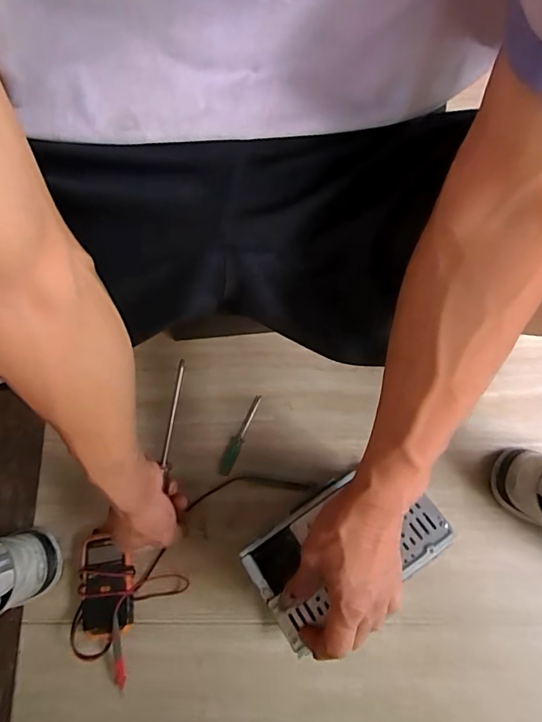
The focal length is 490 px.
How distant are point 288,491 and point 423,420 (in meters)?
0.36

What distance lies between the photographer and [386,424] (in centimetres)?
35.8

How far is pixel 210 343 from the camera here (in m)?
0.69

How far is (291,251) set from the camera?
37.9 cm

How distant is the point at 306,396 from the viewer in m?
0.68

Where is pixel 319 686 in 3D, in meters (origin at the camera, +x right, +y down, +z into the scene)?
(0.059, 0.399, 0.595)

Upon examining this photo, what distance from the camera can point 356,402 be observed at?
65.8 cm

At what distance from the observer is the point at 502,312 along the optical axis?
0.28 m

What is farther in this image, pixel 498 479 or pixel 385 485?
pixel 498 479

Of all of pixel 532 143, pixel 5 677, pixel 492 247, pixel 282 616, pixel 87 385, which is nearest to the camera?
pixel 532 143

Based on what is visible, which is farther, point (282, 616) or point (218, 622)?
point (218, 622)

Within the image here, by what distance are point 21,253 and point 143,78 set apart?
0.438ft

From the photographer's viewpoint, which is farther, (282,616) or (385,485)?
(282,616)

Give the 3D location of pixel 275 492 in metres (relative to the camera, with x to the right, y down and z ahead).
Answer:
(0.006, 0.177, 0.656)

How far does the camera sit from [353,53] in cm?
30.7

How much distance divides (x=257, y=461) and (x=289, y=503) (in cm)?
7.1

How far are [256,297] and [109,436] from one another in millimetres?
168

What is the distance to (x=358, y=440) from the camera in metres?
0.65

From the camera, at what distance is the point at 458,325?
296 mm

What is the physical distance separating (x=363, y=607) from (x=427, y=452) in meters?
0.13

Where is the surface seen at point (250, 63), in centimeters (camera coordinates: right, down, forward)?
(-1.3, -18.8, 30.7)

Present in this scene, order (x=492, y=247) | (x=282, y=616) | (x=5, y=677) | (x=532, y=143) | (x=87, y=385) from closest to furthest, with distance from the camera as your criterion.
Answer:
(x=532, y=143) → (x=492, y=247) → (x=87, y=385) → (x=282, y=616) → (x=5, y=677)

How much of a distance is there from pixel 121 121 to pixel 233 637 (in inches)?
22.34
